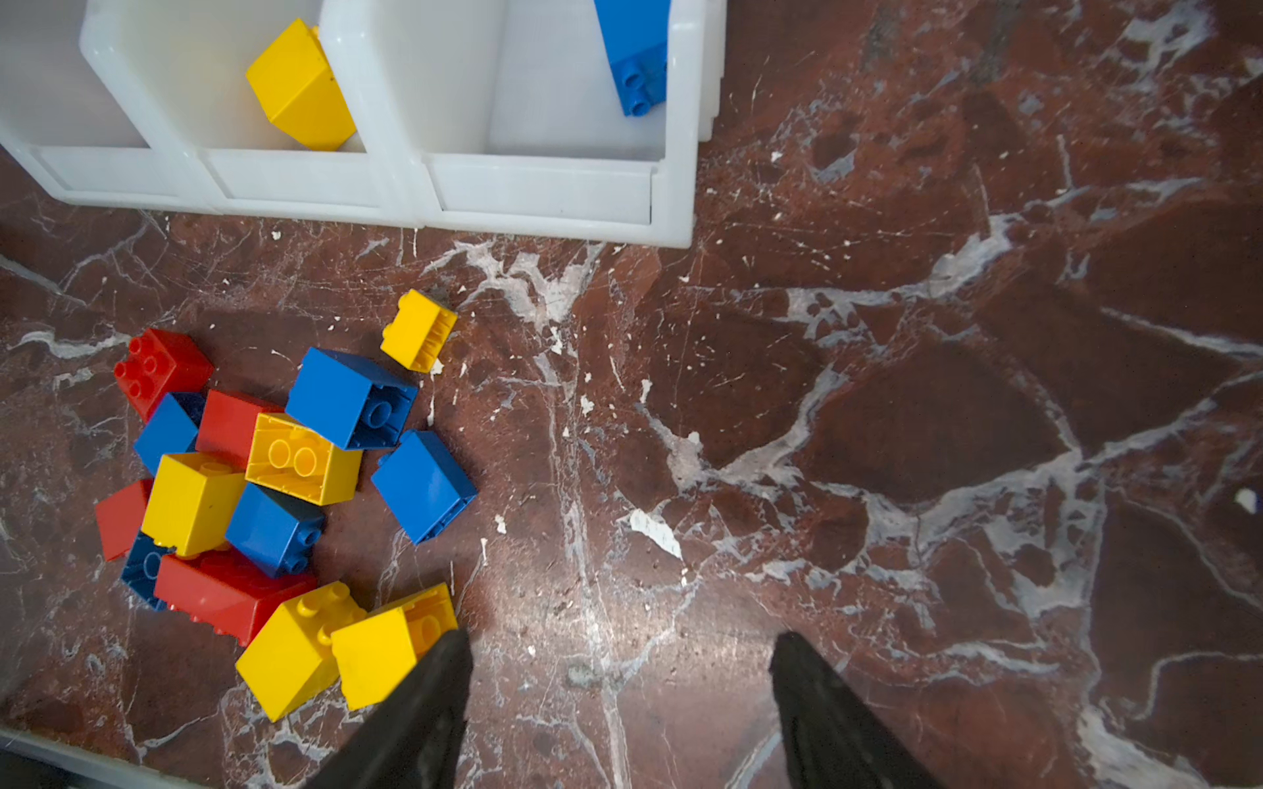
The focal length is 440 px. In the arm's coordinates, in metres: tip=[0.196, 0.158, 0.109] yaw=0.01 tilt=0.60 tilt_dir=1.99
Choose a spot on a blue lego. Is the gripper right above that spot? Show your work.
Blue lego: at (423, 483)
Spot straight below the gripper: (673, 538)
Offset right in the picture ≈ -0.113 m
Offset up in the picture ≈ 0.022 m
Picture right, in the arm's axes = (cos(yaw), sin(yaw)) = (cos(0.01), sin(0.01)) = (1.000, 0.010)
Picture up, in the arm's axes = (-sin(yaw), cos(yaw)) = (-0.010, 1.000)
Move = offset right × picture right + offset up × picture up = -0.113 × (1.000, 0.010) + 0.022 × (-0.010, 1.000) = (-0.113, 0.021) m
Goal = tip + move = (0.196, 0.158) + (-0.113, 0.021) = (0.083, 0.179) m
Length of the move = √((-0.113)² + 0.021²) = 0.115 m
Lined up (within 0.02 m)? 0.115 ≥ 0.02, so no
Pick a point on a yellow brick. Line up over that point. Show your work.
Yellow brick: at (287, 667)
Spot straight below the gripper: (673, 538)
Offset right in the picture ≈ -0.170 m
Offset up in the picture ≈ -0.054 m
Picture right, in the arm's axes = (cos(yaw), sin(yaw)) = (cos(0.01), sin(0.01)) = (1.000, 0.010)
Picture up, in the arm's axes = (-sin(yaw), cos(yaw)) = (-0.010, 1.000)
Move = offset right × picture right + offset up × picture up = -0.170 × (1.000, 0.010) + (-0.054) × (-0.010, 1.000) = (-0.169, -0.056) m
Goal = tip + move = (0.196, 0.158) + (-0.169, -0.056) = (0.027, 0.102) m
Length of the move = √((-0.169)² + (-0.056)²) = 0.178 m
Lined up before the move (within 0.02 m)? 0.178 ≥ 0.02, so no
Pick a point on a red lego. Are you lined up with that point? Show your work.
Red lego: at (217, 587)
Spot straight below the gripper: (673, 538)
Offset right in the picture ≈ -0.214 m
Offset up in the picture ≈ -0.025 m
Picture right, in the arm's axes = (cos(yaw), sin(yaw)) = (cos(0.01), sin(0.01)) = (1.000, 0.010)
Picture up, in the arm's axes = (-sin(yaw), cos(yaw)) = (-0.010, 1.000)
Move = offset right × picture right + offset up × picture up = -0.214 × (1.000, 0.010) + (-0.025) × (-0.010, 1.000) = (-0.214, -0.027) m
Goal = tip + move = (0.196, 0.158) + (-0.214, -0.027) = (-0.018, 0.131) m
Length of the move = √((-0.214)² + (-0.027)²) = 0.216 m
Lined up (within 0.02 m)? 0.216 ≥ 0.02, so no
